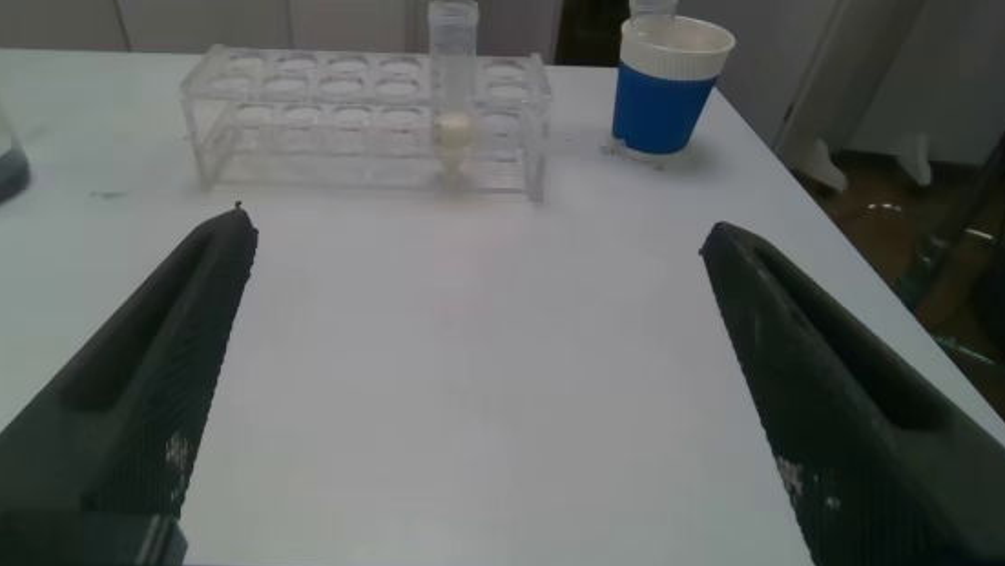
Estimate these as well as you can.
* **the blue paper cup width, estimated:** 6.1 cm
* **the blue paper cup length:** 10.1 cm
* **depth to the blue paper cup:** 40.5 cm
